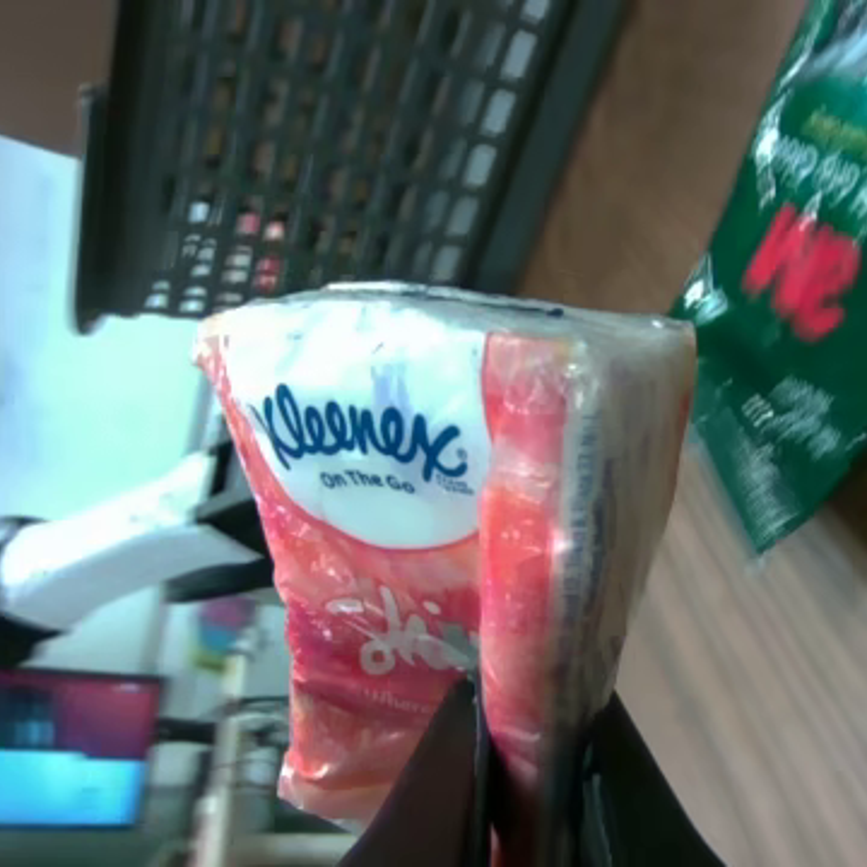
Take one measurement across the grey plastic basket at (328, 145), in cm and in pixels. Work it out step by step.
Actual size ≈ 30.0 cm
Edge pixels: (85, 163), (559, 163)
Size in the image = 559 - 85 = 474 px
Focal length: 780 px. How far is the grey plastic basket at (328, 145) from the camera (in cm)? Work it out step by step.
Distance from the camera = focal length · actual size / size in the image = 780 · 30.0 / 474 = 49.4 cm
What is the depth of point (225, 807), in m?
1.53
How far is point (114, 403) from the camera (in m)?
2.88
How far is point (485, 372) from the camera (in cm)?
7.4
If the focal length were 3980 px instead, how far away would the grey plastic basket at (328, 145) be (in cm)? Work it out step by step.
Distance from the camera = focal length · actual size / size in the image = 3980 · 30.0 / 474 = 251.9 cm
